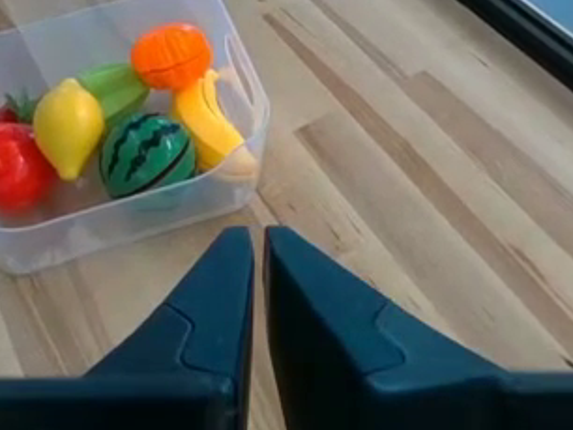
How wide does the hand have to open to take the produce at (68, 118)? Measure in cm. I'd put it at 4.6 cm.
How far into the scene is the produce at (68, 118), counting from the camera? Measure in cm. 37.1 cm.
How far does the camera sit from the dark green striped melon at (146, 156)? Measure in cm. The depth is 36.5 cm.
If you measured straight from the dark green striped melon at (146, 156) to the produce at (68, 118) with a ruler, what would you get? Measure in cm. Looks like 5.4 cm.
